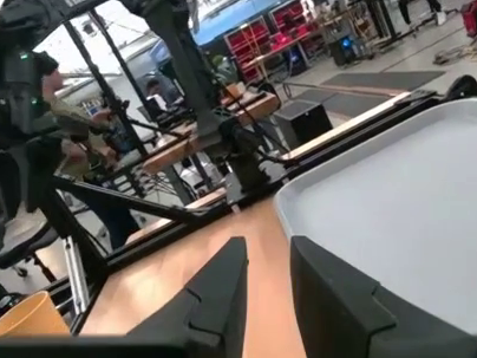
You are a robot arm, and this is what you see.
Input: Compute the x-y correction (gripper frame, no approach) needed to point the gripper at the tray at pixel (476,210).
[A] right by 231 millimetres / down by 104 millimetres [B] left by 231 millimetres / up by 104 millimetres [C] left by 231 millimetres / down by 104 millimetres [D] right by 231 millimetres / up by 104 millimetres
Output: [A]
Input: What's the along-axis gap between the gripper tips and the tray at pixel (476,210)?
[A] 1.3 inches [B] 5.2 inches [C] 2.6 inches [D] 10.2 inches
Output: [D]
